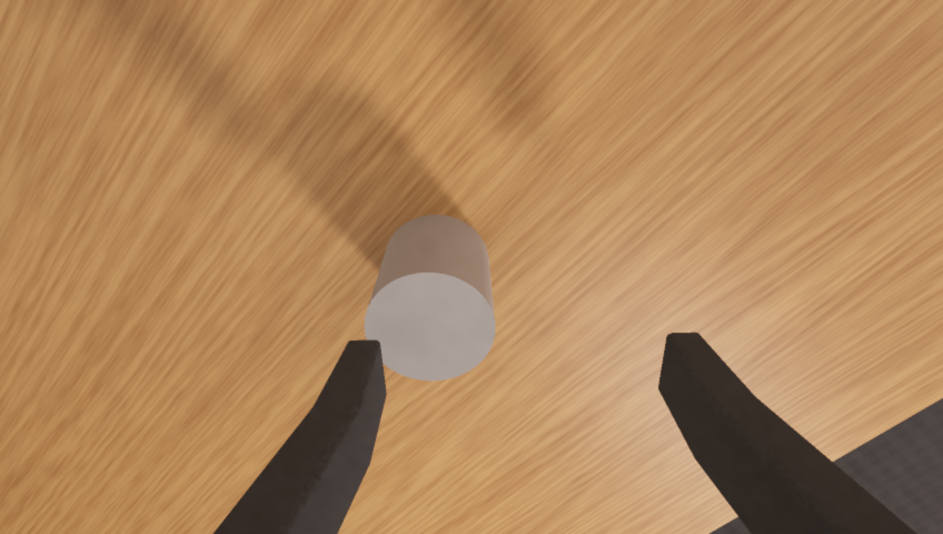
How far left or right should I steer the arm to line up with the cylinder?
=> I'd say 2.2 cm left.
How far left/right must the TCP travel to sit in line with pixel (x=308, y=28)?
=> 5.4 cm left, more or less.
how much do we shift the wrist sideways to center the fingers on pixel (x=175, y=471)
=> About 13.2 cm left.
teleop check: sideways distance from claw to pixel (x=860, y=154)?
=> 10.1 cm right to line up with pixel (x=860, y=154).
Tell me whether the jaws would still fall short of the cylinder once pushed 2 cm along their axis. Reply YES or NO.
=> NO
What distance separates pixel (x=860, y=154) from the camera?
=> Around 14.6 cm.
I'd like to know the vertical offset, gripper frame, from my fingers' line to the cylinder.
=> Around 1.3 cm up, I think.
